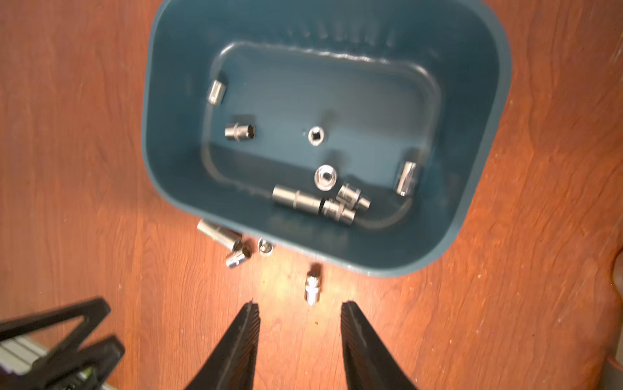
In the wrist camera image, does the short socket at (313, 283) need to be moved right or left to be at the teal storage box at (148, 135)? left
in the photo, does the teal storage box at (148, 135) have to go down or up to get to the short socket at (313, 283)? down
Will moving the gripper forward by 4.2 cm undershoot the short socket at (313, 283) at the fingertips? Yes
